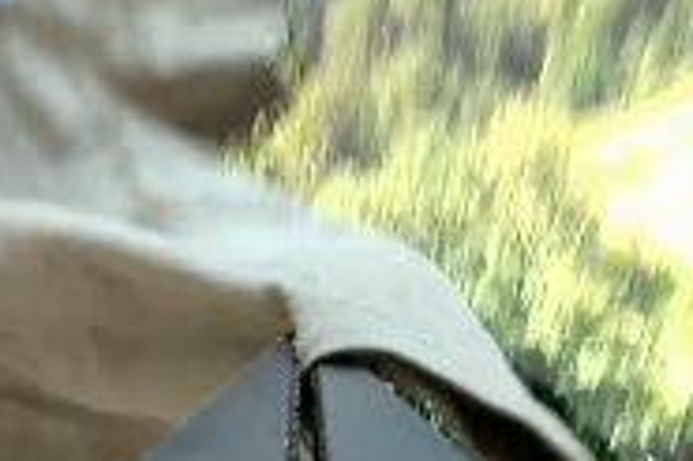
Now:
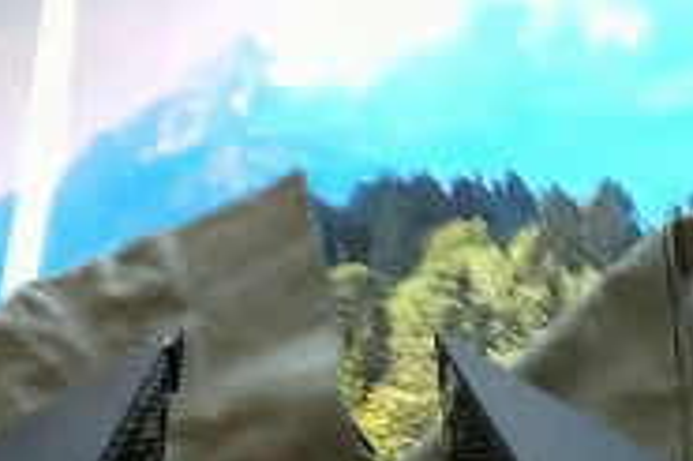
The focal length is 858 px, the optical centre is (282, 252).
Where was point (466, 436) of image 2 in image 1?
on the gripper
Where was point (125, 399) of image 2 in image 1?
on the gripper
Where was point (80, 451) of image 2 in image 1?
on the gripper
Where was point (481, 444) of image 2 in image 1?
on the gripper
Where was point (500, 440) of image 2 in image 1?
on the gripper
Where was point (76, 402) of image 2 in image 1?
on the gripper
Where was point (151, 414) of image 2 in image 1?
on the gripper
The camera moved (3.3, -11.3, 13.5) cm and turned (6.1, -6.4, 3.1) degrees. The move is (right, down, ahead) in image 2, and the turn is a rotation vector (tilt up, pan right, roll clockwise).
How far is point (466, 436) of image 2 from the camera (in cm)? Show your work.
Same point in image 1: it moves with the camera, so can't triangulate
Estimated depth ≈ 14.8 cm
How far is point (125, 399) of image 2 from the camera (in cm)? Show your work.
Same point in image 1: it moves with the camera, so can't triangulate
Estimated depth ≈ 13.5 cm
